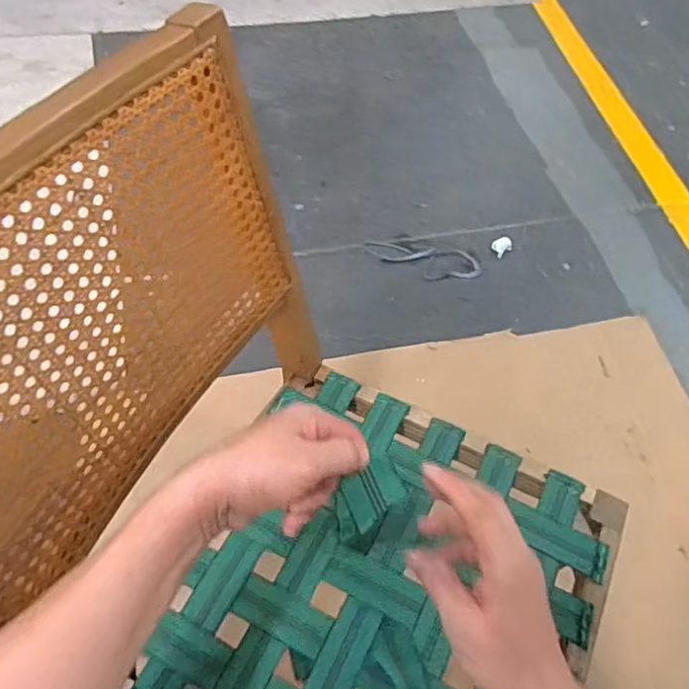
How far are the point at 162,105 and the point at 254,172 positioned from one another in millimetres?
123

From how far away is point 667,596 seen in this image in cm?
107.3

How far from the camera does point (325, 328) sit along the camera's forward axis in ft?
4.340

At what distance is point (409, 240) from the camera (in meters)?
1.488

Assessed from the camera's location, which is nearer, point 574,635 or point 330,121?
point 574,635

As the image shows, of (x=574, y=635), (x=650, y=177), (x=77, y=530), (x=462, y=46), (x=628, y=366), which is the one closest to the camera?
(x=77, y=530)

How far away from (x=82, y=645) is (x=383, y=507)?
39.7 centimetres

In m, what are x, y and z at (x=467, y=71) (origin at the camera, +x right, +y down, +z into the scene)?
(0.405, -0.899, 1.862)

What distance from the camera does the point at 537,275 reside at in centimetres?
145.9

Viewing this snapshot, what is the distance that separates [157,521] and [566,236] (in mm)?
1400

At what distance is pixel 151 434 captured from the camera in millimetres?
558

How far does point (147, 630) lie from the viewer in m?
0.397

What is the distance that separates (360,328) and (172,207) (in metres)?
0.891

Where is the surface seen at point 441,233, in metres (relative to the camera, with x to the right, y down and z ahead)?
(0.254, -0.291, 1.502)

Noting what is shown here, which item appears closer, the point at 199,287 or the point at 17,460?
the point at 17,460

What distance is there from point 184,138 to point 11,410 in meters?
0.229

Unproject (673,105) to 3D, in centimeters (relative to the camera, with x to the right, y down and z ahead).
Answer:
(112.6, -82.0, 190.8)

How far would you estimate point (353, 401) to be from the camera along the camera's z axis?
80.6 cm

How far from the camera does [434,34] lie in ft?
6.497

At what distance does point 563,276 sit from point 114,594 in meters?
1.334

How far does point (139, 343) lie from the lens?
49.6 cm

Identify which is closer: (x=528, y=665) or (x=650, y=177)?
(x=528, y=665)

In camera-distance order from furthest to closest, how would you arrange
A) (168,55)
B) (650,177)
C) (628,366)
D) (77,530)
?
(650,177) → (628,366) → (77,530) → (168,55)
